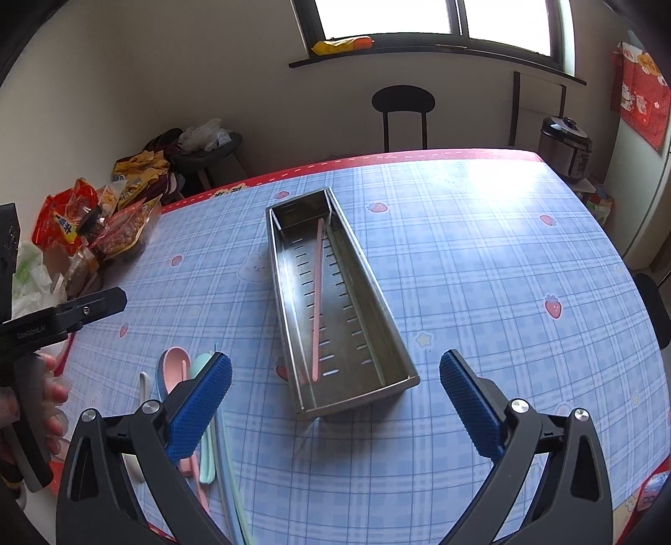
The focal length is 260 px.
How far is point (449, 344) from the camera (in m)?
0.22
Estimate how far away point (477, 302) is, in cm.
24.2
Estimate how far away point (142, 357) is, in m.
0.29
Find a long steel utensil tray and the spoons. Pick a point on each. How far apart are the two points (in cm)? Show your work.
Long steel utensil tray: pixel (289, 319), depth ≈ 25.3 cm
Spoons: pixel (176, 364), depth ≈ 24.6 cm
Gap across the image ≈ 15.0 cm
Depth gap = 25.3 - 24.6 = 0.7 cm
Total distance = √(gap across the image² + depth gap²) = √(15.0² + 0.7²) = 15.0 cm
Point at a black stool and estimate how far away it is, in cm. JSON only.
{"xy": [402, 108], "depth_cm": 82.4}
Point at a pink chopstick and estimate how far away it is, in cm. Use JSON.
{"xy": [318, 300], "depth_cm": 28.8}
